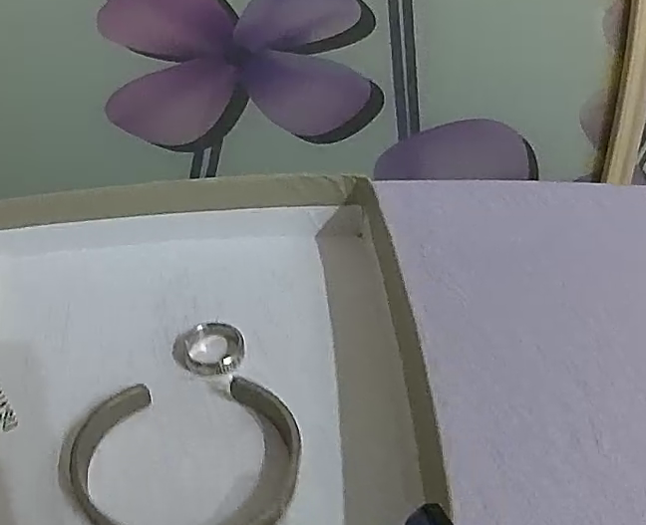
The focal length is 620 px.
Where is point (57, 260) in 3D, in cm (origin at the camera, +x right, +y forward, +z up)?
(-11.5, 25.1, 0.3)

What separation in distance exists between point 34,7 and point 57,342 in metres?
0.46

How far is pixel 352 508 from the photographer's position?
162 millimetres

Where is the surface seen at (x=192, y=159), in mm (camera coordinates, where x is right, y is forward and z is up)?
(-137, 653, 113)

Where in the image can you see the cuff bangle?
[185, 469]

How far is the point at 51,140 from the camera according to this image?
61.6 cm

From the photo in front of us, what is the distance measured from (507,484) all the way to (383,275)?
0.09 metres

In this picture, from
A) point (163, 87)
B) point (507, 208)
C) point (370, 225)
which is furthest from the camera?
point (163, 87)

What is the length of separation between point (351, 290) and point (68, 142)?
19.68 inches

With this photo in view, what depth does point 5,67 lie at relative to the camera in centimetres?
55.6

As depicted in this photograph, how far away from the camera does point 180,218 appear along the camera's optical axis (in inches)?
10.23

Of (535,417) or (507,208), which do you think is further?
(507,208)

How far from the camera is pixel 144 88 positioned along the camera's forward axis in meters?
0.60

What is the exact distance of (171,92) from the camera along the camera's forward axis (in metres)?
0.60

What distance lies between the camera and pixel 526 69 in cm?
61.8

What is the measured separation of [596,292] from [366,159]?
0.45 m

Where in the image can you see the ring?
(212,345)

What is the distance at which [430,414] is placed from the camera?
158 millimetres

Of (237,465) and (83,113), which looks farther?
(83,113)
